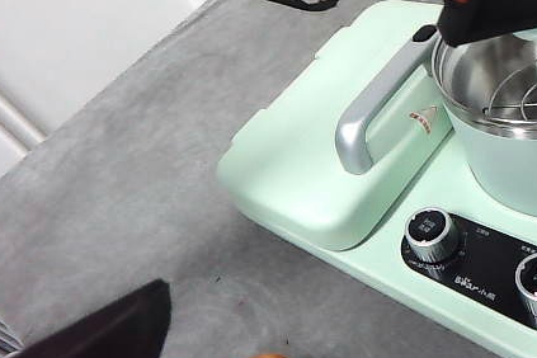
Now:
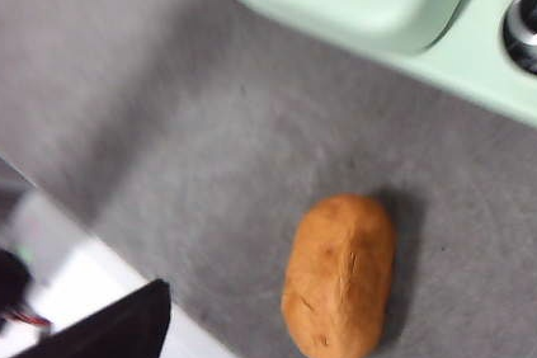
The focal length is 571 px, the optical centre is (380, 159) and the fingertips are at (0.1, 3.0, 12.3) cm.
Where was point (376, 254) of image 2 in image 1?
out of view
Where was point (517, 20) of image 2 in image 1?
[408, 232]
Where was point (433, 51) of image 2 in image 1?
[355, 251]
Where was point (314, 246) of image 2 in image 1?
out of view
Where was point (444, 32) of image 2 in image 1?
[365, 239]
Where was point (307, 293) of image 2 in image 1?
out of view
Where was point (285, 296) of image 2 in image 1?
out of view
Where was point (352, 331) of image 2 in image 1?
out of view
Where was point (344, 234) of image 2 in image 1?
out of view
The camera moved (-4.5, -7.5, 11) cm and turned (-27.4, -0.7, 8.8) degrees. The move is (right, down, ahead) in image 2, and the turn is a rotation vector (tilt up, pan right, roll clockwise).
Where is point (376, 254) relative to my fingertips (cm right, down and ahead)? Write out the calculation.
Match in image 1: out of view, so can't triangulate
Estimated depth ≈ 30.8 cm
Right of the camera = (x − centre x) × depth / focal length = (376 − 380) × 30.8 / 571 = -0.2 cm
Down from the camera = (y − centre y) × depth / focal length = (254 − 159) × 30.8 / 571 = 5.1 cm
From the fingertips = (right, down, depth) − fingertips = (-0.2, 5.1, 30.8) − (0.1, 3.0, 12.3) = (-0.3, 2.1, 18.5) cm
Is that point where the fingertips would close? no
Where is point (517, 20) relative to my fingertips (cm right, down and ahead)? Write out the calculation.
Match in image 1: (408, 232)
Lens distortion: small
Without the rotation = (408, 232) rotated by (27.4, 0.7, -8.8) degrees = (406, -55)
Parallax in x = 406 − 517 = -111 px
Pixels from centre = 406 − 380 = 26 px
Depth = (focal length × move right − pixels from centre × move ahead) / parallax = (571 × (-4.5) − 26 × 11) / (-111) = (-2569.5 − 286) / (-111) = -2855.5 / (-111) = 25.7 cm
Right of the camera = (x − centre x) × depth / focal length = (517 − 380) × 25.7 / 571 = 6.2 cm
Down from the camera = (y − centre y) × depth / focal length = (20 − 159) × 25.7 / 571 = -6.3 cm
From the fingertips = (right, down, depth) − fingertips = (6.2, -6.3, 25.7) − (0.1, 3.0, 12.3) = (6.1, -9.3, 13.4) cm
Is that point where the fingertips would close? no
